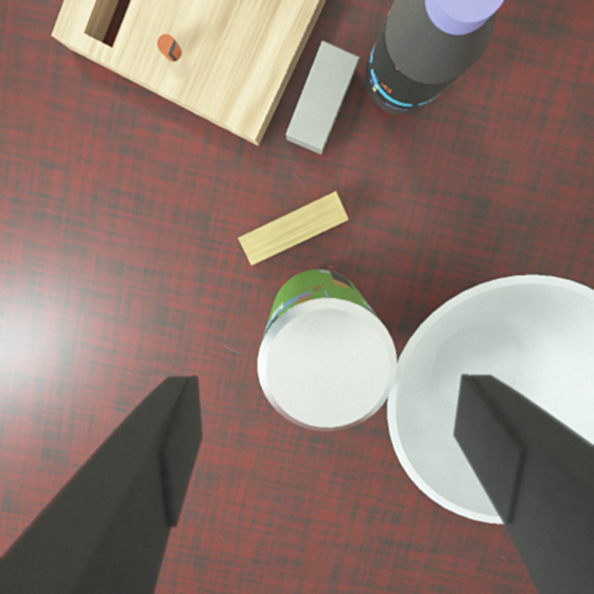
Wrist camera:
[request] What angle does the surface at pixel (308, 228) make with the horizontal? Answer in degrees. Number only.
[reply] 0
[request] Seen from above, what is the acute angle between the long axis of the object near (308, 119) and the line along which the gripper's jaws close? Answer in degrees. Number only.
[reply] 68
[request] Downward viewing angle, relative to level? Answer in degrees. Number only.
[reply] 80
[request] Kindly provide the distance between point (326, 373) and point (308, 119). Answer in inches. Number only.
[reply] 6.5
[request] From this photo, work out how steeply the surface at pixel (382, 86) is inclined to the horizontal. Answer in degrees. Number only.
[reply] 90
